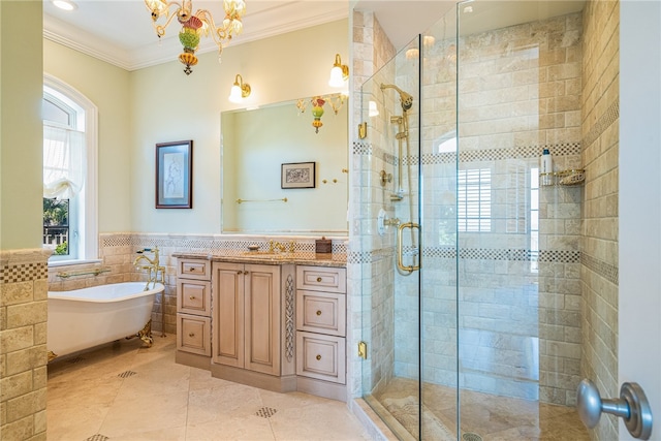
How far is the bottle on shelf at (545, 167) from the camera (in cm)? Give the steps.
Opposite edges: (546, 148), (546, 186)
True size ≈ 25.8 cm
Size in pixels = 186 − 148 = 38 px
Focal length ≈ 340 px
Distance from the camera = focal length × true size / size in pixels = 340 × 25.8 / 38 = 230.8 cm
